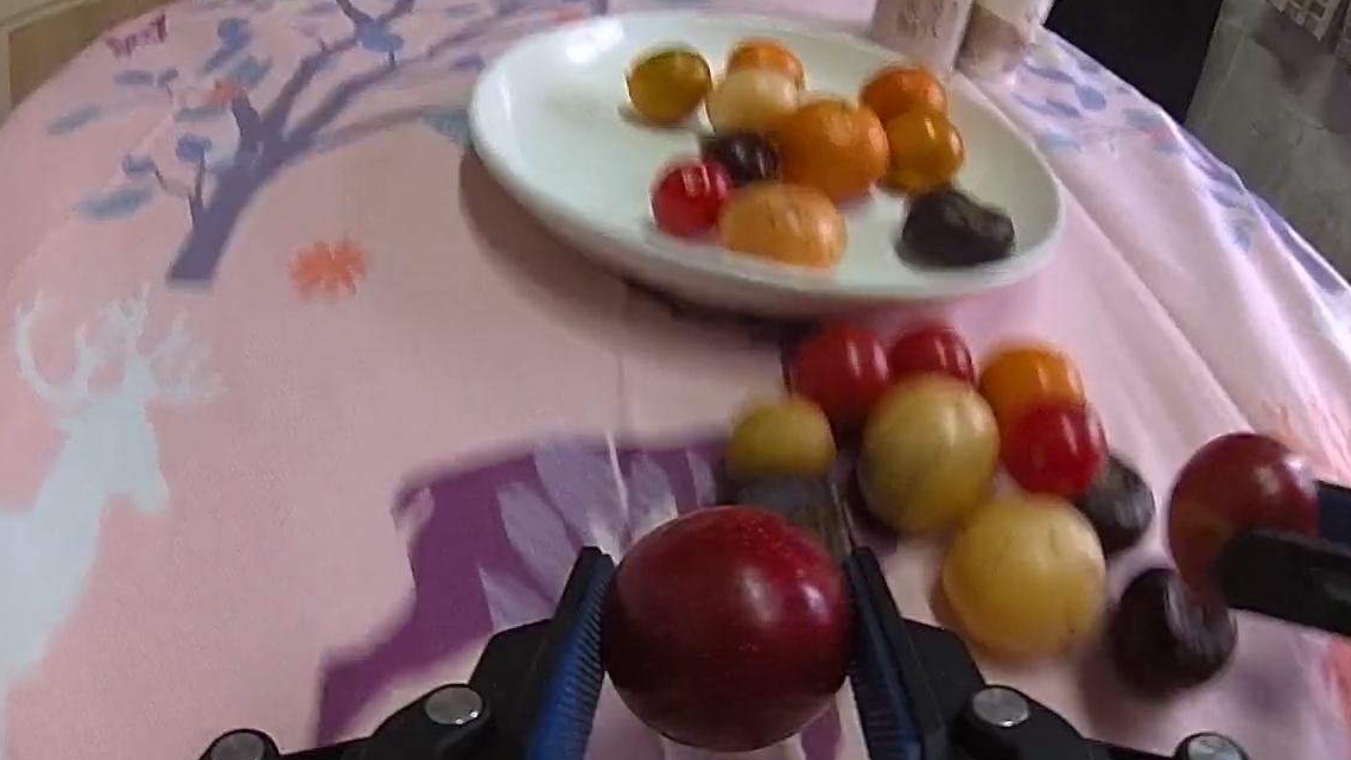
To shove the paper cup at column 1008, row 4 toward the middle of the image, which side of it do you press on, left or right?
right
For someone standing behind the camera and facing the same way, is the dark red plum at column 728, row 640 to their right or left of the paper cup at column 1008, row 4?
left
